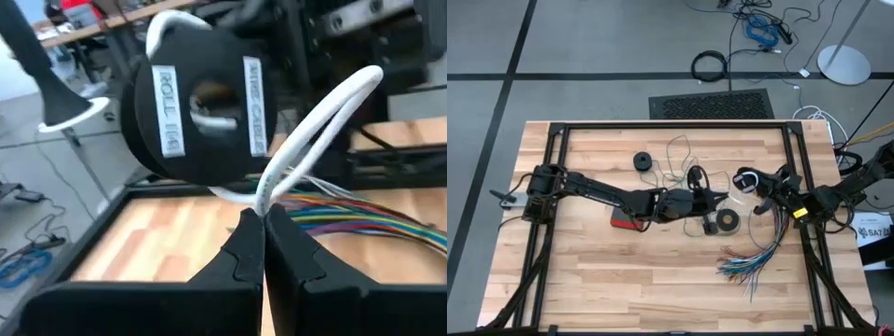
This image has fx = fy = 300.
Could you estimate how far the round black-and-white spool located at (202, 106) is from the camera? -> Roughly 0.138 m
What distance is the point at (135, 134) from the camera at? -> Roughly 0.123 m
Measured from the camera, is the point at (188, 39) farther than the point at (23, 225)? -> No
